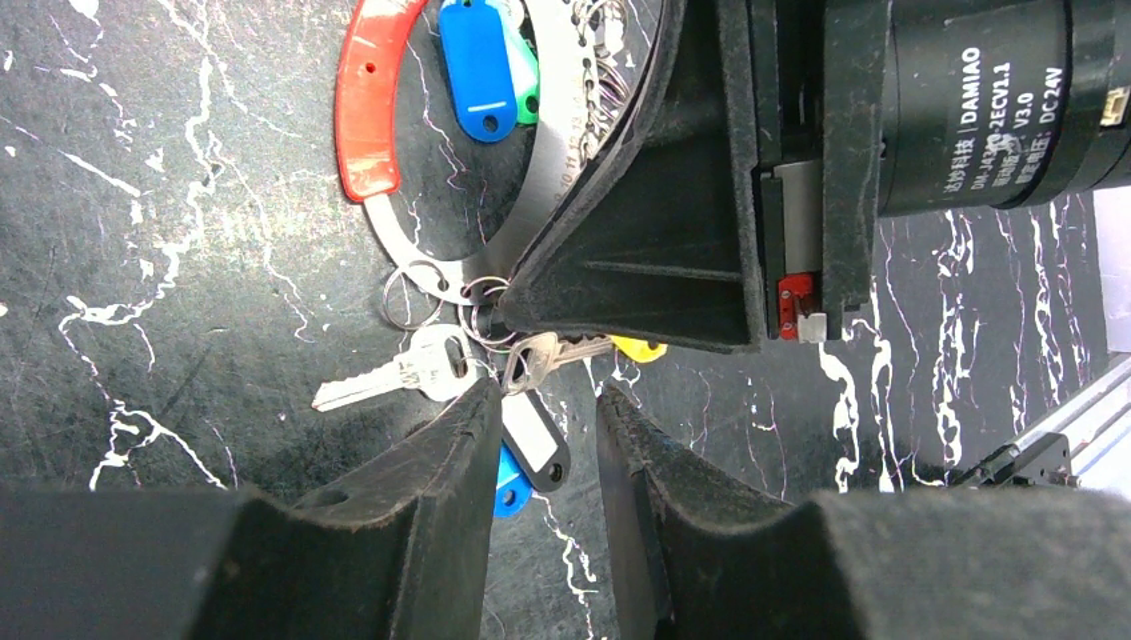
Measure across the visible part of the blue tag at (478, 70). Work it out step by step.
Physical span ≈ 2.1 cm
Opposite edges: (448, 76), (508, 65)
Span in pixels = sqrt((508 - 448)^2 + (76 - 65)^2) = 61 px
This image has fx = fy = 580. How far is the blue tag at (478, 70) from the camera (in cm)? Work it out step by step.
Distance from the camera = focal length * physical span / span in pixels = 580 * 2.1 / 61 = 20.0 cm
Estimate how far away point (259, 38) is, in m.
0.168
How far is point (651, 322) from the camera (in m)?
0.165
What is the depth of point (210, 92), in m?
0.162
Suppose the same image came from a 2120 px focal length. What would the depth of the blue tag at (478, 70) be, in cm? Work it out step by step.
Distance from the camera = focal length * physical span / span in pixels = 2120 * 2.1 / 61 = 73.0 cm
